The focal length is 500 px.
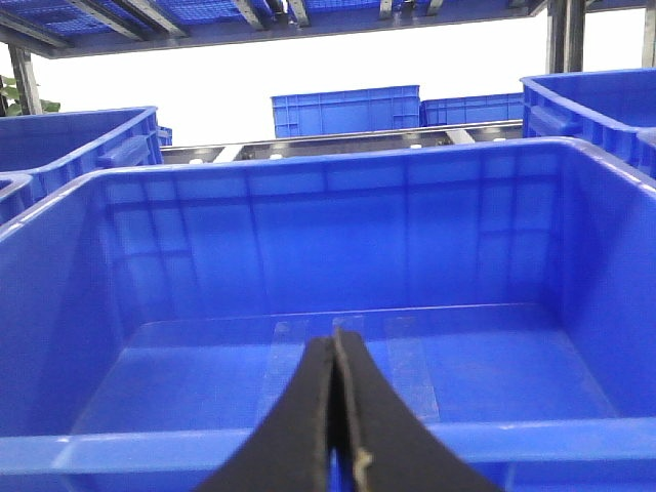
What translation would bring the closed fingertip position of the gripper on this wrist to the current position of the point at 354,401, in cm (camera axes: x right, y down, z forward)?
(0.2, -0.4, -3.3)

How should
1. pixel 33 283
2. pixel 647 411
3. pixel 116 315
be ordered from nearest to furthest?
pixel 647 411
pixel 33 283
pixel 116 315

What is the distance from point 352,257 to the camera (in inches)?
18.55

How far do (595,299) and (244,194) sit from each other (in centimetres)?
29.9

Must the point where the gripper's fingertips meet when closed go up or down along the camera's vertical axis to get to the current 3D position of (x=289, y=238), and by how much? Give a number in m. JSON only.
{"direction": "up", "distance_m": 0.028}

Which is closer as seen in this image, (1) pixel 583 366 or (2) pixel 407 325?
(1) pixel 583 366

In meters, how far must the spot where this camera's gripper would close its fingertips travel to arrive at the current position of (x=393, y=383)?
0.31

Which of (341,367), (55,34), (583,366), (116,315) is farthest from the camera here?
(55,34)

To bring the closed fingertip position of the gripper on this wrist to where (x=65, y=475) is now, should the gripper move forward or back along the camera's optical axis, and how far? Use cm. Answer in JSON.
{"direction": "forward", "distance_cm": 4.3}

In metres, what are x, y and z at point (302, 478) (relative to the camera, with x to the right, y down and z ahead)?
(-0.003, 0.030, 0.064)

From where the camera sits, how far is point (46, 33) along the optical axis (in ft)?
6.26

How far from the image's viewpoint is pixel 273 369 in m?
0.43

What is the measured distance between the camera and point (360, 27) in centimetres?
200.0

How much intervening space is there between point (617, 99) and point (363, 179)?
1.561 ft

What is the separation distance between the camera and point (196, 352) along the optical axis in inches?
18.19

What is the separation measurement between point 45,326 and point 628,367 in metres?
0.41

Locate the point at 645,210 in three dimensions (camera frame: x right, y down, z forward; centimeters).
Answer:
(20.4, -1.5, 32.5)

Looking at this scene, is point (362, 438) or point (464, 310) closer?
point (362, 438)

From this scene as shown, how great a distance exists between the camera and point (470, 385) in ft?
1.31

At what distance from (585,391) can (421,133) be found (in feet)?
2.62

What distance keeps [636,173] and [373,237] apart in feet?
0.68

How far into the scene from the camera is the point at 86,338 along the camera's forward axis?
1.372ft

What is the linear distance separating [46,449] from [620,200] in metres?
0.36

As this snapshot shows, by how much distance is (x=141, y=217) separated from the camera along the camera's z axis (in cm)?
46.4

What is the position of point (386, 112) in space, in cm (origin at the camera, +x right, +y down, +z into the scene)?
(18.3, -36.0, 148.8)

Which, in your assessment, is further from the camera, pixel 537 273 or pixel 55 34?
pixel 55 34

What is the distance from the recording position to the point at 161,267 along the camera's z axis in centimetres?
48.4
